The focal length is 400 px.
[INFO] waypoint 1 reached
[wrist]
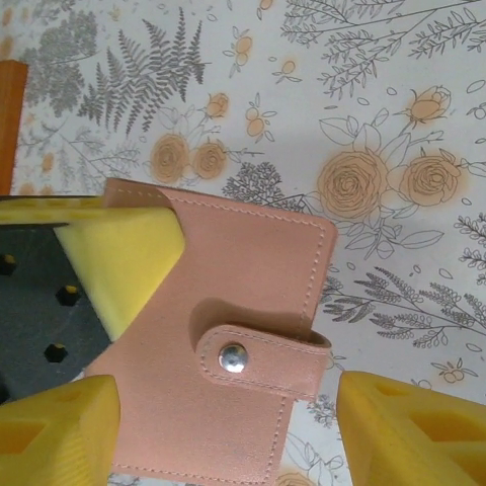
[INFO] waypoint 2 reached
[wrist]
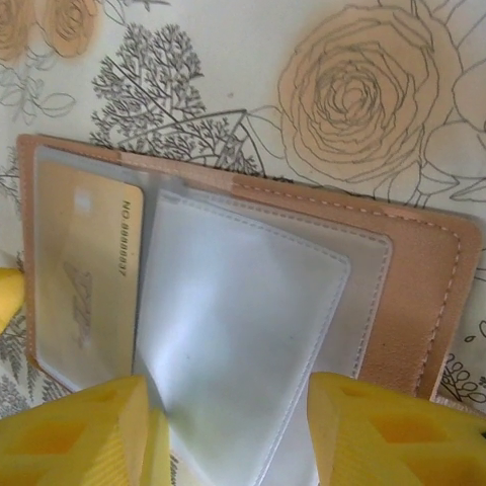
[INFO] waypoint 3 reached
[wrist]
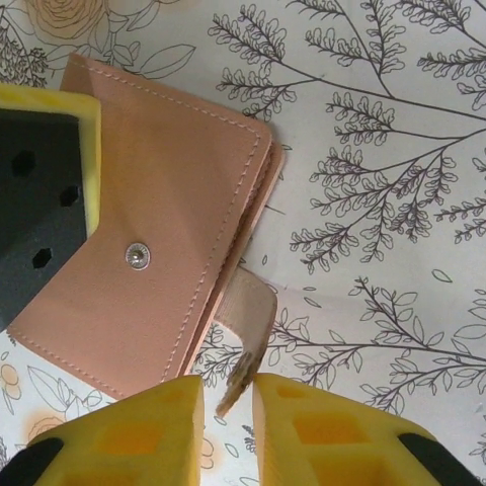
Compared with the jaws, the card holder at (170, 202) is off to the left.
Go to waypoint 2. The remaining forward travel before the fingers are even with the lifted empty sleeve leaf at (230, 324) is 1 inch.
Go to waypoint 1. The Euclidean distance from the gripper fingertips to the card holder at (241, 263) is 2 inches.
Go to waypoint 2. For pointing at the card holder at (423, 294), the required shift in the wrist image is up.
